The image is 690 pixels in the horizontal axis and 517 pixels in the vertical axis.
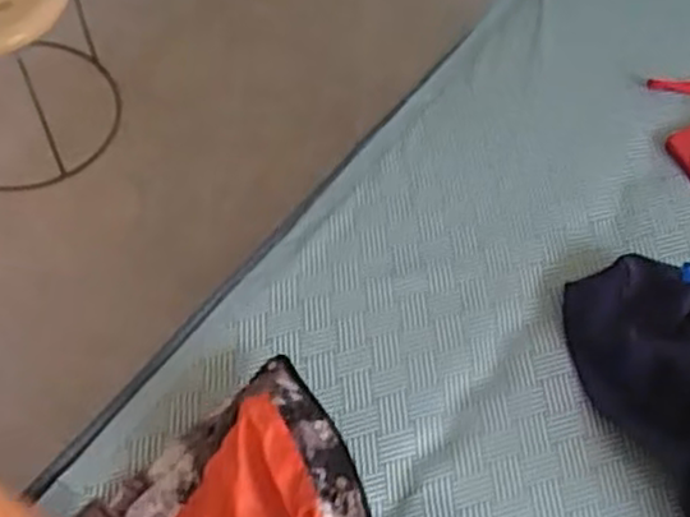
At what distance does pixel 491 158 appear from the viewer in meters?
0.982

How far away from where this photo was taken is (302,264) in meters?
0.888

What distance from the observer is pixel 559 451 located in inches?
31.12

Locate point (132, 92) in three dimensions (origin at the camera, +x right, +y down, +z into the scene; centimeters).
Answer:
(-38.9, -30.4, 169.7)

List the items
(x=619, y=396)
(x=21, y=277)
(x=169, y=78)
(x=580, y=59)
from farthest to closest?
(x=169, y=78)
(x=21, y=277)
(x=580, y=59)
(x=619, y=396)

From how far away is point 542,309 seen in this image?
0.862 metres

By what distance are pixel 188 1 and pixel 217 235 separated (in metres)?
0.560

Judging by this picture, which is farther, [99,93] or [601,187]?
[99,93]

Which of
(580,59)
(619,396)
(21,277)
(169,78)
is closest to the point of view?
(619,396)

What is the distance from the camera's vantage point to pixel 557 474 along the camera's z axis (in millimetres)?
778

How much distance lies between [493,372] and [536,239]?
0.552 ft

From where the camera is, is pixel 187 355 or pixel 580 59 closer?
pixel 187 355

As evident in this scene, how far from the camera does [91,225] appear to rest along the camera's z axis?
5.040 feet

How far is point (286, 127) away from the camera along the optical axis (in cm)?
162.5

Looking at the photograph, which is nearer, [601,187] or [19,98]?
[601,187]

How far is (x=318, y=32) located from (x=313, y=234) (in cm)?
97.0

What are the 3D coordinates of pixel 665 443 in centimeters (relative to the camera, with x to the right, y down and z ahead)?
(28.7, 16.6, 76.3)

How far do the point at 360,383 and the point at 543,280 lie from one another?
216mm

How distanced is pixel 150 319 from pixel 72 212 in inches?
9.13

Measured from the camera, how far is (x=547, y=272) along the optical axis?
88.8cm

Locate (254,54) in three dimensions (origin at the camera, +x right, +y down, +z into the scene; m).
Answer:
(-0.168, -0.386, 1.730)

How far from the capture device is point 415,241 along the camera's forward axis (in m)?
0.905

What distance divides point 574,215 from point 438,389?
0.261 meters
